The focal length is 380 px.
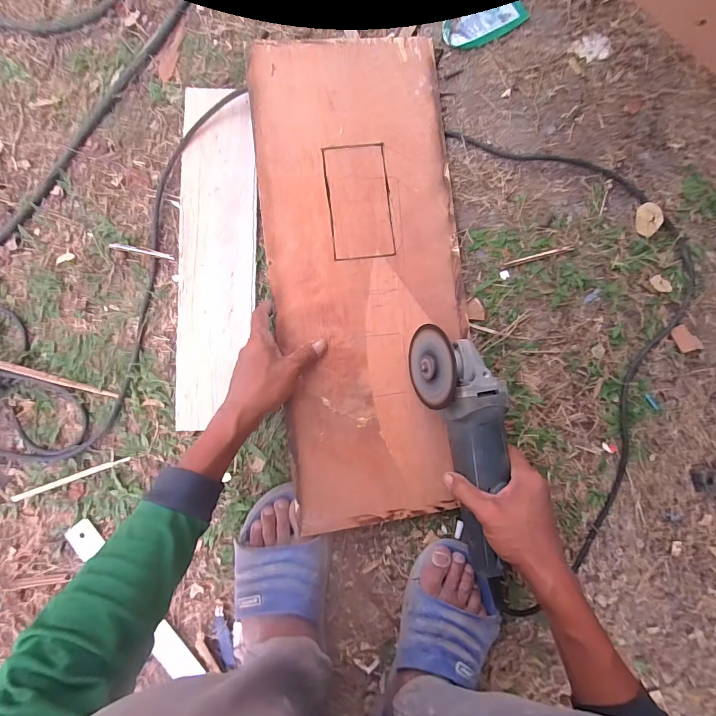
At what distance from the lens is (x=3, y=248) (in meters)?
0.51

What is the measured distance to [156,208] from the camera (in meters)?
0.51

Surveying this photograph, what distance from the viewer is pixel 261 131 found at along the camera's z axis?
47.8 cm

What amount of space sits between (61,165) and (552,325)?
694mm

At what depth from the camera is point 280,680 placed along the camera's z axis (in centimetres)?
28.4

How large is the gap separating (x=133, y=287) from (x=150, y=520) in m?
0.32

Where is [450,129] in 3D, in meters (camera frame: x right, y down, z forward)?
(0.127, -0.312, 0.521)

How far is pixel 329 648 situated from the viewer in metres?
0.49

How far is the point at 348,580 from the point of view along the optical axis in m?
0.50

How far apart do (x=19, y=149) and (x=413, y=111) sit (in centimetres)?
53.7

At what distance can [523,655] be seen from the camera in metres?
0.49

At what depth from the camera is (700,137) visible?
0.53 meters

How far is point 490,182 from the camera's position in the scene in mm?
514

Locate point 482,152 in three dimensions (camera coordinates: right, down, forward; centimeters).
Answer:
(16.8, -27.8, 51.5)

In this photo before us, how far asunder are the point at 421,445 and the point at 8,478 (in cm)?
54.0

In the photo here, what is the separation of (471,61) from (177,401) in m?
0.61

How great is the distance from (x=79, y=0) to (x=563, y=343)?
816 millimetres

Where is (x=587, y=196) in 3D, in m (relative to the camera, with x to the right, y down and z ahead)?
(0.309, -0.217, 0.512)
